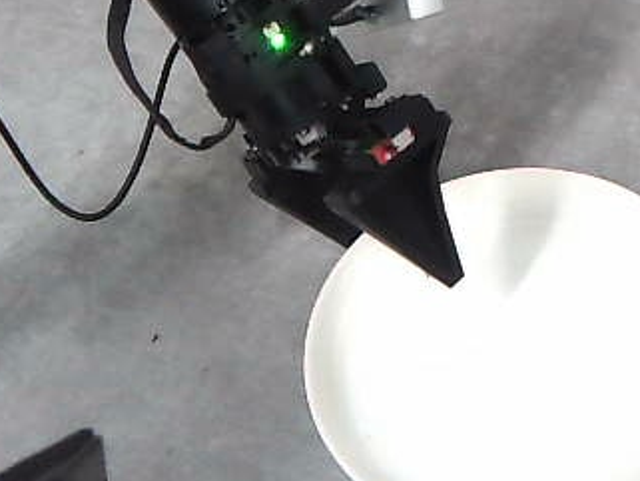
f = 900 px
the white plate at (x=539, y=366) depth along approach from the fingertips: 29.3 cm
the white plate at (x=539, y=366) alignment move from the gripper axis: Right 5.2 cm / down 15.0 cm
